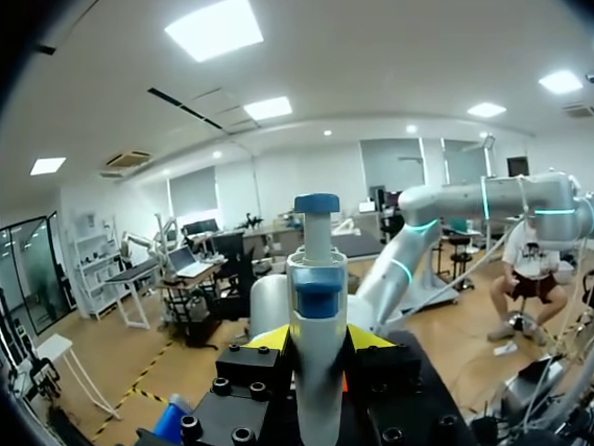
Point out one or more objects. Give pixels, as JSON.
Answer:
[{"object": "pipette", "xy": [316, 296]}]

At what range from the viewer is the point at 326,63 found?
1824 millimetres

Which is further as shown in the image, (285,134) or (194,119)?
(285,134)

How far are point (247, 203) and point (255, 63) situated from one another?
392.7 cm

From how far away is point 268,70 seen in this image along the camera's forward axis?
1862mm

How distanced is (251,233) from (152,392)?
10.687ft

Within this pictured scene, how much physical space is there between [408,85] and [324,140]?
8.787 feet

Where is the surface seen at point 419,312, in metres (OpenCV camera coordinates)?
(1.243, 0.905, 1.885)

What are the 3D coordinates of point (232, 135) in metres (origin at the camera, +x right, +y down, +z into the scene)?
(-1.171, -1.578, 3.643)

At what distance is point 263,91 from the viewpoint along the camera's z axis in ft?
7.60

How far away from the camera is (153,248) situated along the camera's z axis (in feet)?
7.63

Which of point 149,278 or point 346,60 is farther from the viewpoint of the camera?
point 149,278

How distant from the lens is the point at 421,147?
4935 mm

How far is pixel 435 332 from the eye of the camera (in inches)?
59.38

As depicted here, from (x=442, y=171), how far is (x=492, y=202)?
19.236 feet

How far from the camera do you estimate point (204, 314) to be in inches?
92.66

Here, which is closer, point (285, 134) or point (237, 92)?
point (237, 92)

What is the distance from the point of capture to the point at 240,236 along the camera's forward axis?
138.08 inches
